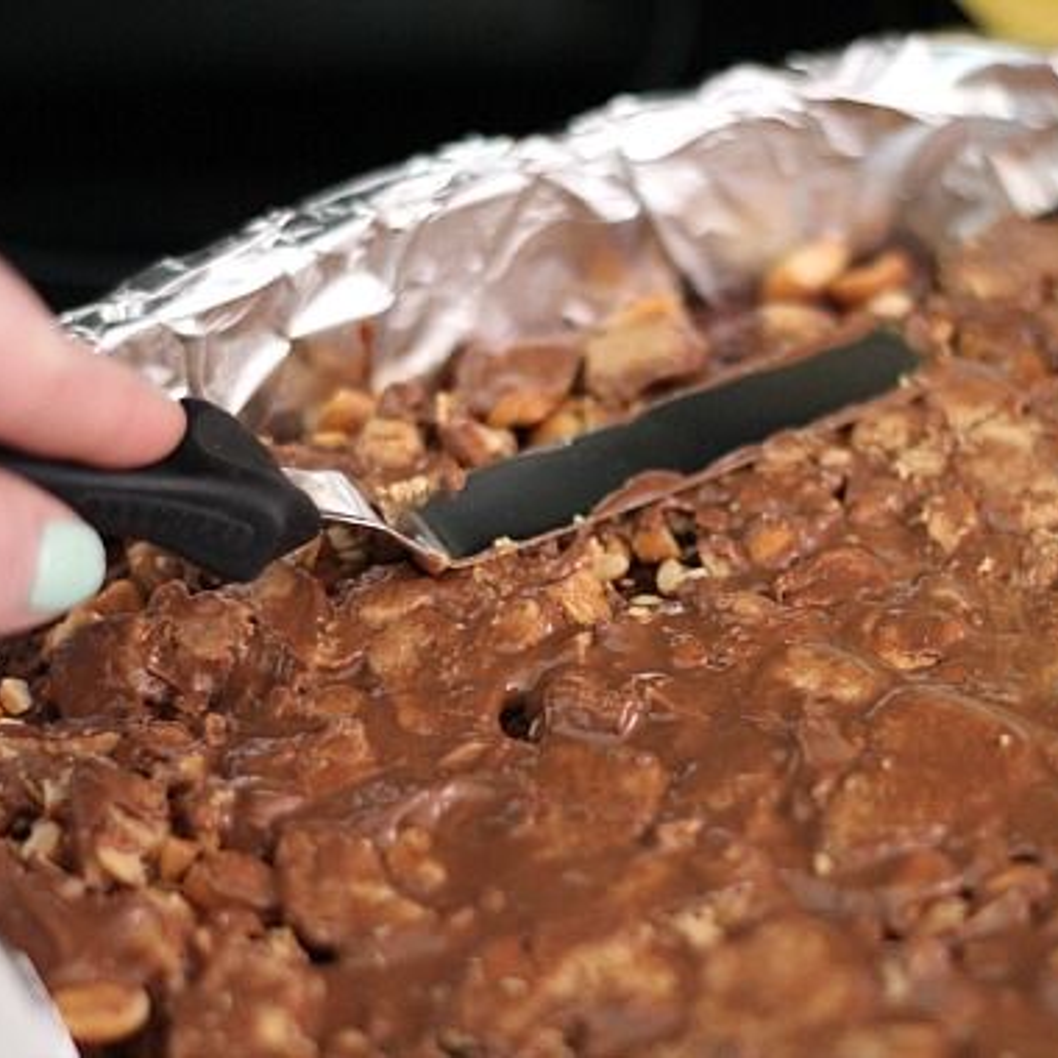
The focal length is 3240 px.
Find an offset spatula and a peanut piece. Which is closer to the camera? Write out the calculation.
Offset spatula: pixel (449, 524), depth ~ 61.3 cm
Peanut piece: pixel (101, 1012), depth ~ 51.4 cm
Depths: 51.4 < 61.3
Closer: peanut piece
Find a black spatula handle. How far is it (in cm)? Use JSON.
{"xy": [174, 494], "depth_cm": 54.1}
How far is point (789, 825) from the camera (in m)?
0.543
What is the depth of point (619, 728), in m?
0.566
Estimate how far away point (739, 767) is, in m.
0.555
